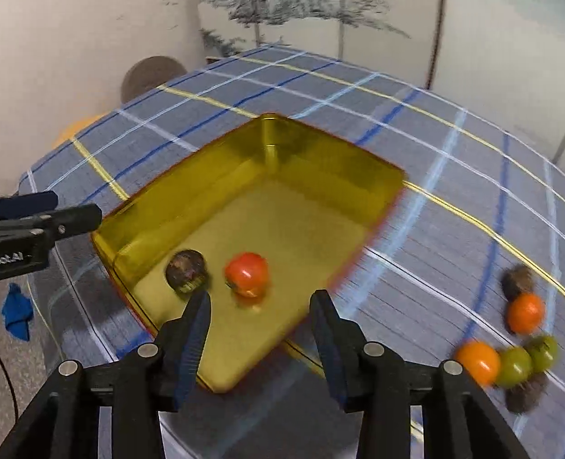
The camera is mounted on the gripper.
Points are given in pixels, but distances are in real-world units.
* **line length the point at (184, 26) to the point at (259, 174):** 171.7 cm.
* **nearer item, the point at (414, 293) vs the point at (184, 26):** The point at (414, 293).
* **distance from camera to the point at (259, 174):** 30.0 cm.
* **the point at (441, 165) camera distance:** 31.5 cm.
